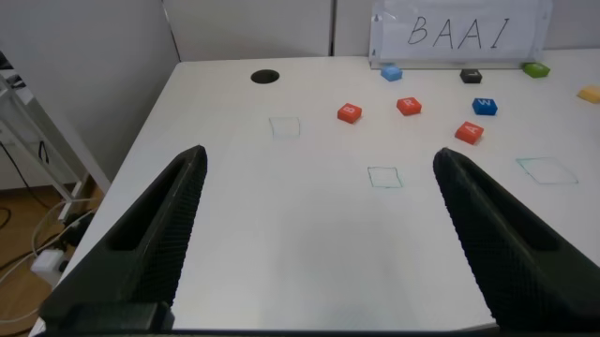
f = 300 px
what depth is the spot at pixel (317, 296) at
Answer in inches.
12.0

Kindly provide the distance between the spot at pixel (255, 96) and the spot at pixel (287, 127). Answer in inches.
4.5

How long would a straight line from the spot at pixel (87, 173) to the spot at pixel (66, 169) be? Answer in inches.
4.1

The spot at pixel (16, 77) is how far from the spot at pixel (317, 296)? Answer in inches.
56.0

